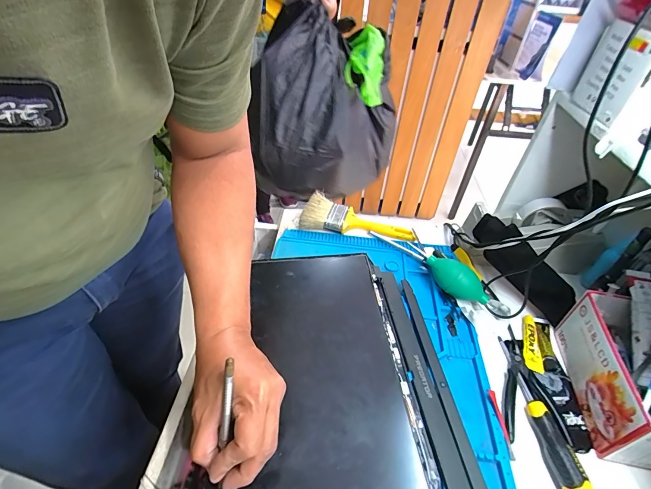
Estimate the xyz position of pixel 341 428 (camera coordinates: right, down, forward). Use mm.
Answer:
(19, 208, 388)

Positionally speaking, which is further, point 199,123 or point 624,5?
point 624,5

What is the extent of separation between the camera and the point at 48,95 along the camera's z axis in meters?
0.182

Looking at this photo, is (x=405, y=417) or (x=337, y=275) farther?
(x=337, y=275)

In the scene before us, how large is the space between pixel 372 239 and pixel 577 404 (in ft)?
1.234

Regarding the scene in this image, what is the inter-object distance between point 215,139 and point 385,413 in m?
0.372

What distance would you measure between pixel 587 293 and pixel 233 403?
451mm

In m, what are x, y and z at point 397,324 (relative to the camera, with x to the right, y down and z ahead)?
(0.104, 0.115, 0.495)

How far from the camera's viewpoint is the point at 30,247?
242 mm

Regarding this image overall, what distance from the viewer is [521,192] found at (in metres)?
0.619

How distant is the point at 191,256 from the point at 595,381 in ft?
1.615

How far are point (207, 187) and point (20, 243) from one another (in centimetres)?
18.2

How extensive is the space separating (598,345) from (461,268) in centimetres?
18.4

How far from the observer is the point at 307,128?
1.031m

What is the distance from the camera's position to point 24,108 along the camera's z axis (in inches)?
7.13

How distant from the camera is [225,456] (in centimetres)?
30.5

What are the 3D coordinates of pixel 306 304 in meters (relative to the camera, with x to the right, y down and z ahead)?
(-0.030, 0.092, 0.526)

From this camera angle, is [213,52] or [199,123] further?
[199,123]

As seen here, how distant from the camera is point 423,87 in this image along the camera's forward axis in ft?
5.493

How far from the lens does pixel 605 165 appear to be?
1.380ft

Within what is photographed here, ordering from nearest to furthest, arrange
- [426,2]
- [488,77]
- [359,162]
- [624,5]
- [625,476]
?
1. [625,476]
2. [624,5]
3. [359,162]
4. [426,2]
5. [488,77]

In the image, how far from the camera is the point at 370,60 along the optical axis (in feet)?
3.453

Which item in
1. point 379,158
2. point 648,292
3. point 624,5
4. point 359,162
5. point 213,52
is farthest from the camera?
point 379,158
